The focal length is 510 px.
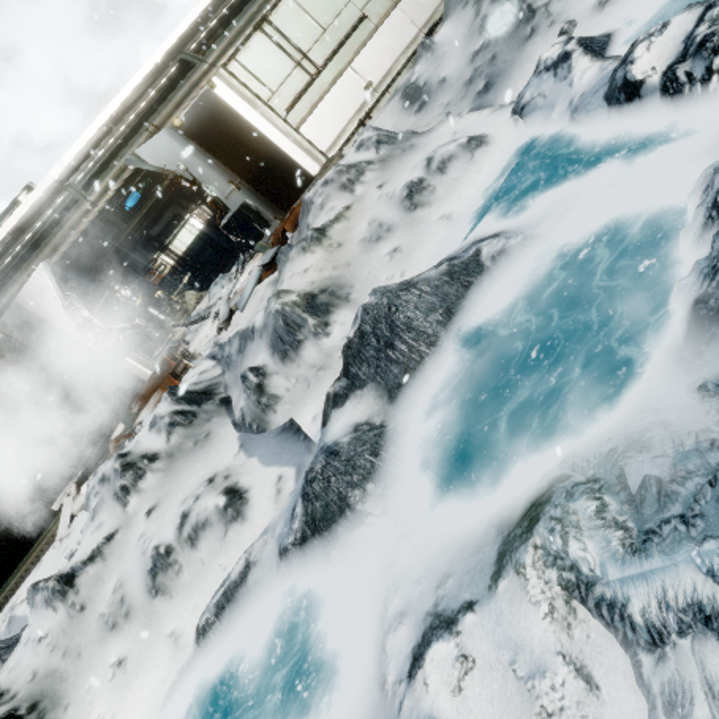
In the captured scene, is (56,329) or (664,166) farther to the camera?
(56,329)

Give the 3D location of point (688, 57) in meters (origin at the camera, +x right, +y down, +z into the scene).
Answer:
(2.31, -2.12, 3.24)

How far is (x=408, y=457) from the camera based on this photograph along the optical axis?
12.4ft

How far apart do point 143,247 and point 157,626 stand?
14.7 meters

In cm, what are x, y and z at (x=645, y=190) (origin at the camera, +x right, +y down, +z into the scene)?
(200, -119, 333)

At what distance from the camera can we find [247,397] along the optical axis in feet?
19.5

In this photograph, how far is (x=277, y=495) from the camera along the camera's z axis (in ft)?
15.9

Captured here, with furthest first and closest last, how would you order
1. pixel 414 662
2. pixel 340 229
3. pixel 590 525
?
pixel 340 229 > pixel 414 662 > pixel 590 525

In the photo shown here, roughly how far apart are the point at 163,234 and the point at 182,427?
502 inches

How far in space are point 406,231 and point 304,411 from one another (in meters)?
2.43

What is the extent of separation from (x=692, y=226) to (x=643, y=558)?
1.88 meters

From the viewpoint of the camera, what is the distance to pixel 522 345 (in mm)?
3744

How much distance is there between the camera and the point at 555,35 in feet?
19.7

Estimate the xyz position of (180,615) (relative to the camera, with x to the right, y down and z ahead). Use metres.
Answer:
(-1.59, 2.26, 4.90)

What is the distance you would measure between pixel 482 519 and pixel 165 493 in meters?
4.34

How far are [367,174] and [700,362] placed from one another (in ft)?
19.0

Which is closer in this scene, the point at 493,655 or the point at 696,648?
the point at 696,648

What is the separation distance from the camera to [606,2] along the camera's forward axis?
5460 mm

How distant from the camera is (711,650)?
158 cm

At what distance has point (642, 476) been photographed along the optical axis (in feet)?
6.80

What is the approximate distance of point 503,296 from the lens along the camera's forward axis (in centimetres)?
403

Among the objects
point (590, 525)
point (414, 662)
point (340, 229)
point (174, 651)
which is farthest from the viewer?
point (340, 229)

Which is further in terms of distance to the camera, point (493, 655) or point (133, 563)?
point (133, 563)
